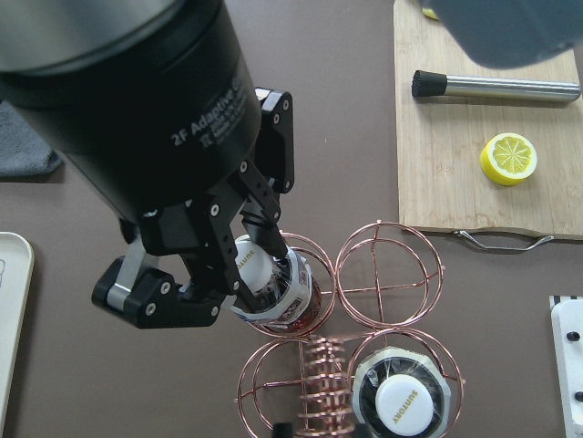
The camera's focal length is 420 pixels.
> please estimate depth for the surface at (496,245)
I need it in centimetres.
I'd say 49.4cm.
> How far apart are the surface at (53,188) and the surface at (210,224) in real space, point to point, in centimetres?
40.7cm
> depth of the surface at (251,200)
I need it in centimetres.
Estimated at 21.3cm.
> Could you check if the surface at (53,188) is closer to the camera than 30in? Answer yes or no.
yes
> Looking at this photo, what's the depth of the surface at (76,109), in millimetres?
Estimated at 119mm.
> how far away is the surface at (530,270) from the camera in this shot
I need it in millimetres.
About 486mm.
